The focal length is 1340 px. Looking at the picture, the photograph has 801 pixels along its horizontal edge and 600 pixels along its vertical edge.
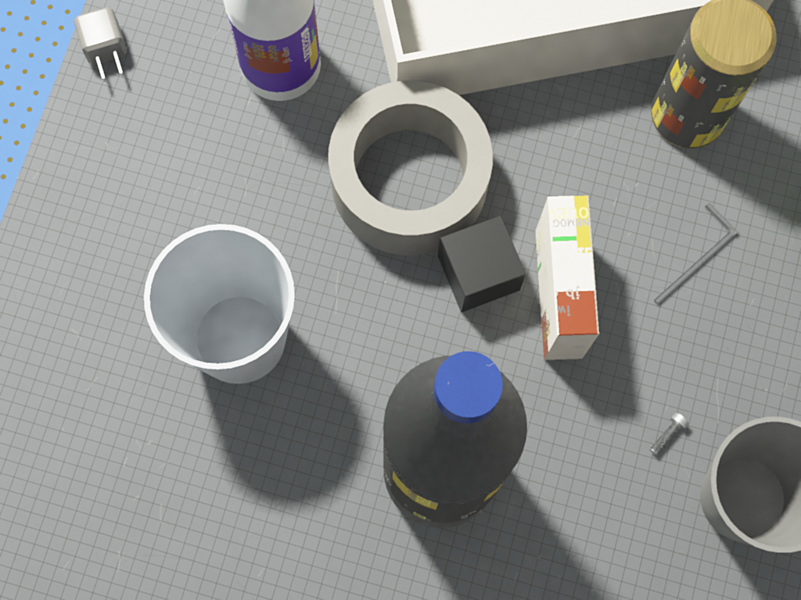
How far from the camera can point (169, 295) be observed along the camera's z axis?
83.5 centimetres

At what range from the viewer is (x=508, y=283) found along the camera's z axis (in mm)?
883

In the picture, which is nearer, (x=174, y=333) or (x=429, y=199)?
(x=174, y=333)

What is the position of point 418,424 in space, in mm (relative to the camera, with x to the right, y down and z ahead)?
(9, 62, 669)

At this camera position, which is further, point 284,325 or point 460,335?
point 460,335

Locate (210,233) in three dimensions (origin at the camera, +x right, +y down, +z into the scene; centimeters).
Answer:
(-11.5, -4.0, 81.3)

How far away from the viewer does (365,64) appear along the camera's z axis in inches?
37.81

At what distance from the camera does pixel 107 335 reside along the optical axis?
908mm

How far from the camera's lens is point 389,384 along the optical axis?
902 millimetres

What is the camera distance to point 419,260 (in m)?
0.924

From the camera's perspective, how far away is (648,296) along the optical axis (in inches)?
36.21

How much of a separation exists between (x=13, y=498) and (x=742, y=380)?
1.612 feet

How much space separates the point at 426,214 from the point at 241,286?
0.434ft

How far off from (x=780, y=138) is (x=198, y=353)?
43.4 centimetres

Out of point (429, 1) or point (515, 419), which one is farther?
point (429, 1)

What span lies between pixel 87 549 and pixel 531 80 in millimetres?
444

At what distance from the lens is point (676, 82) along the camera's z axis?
0.875 m
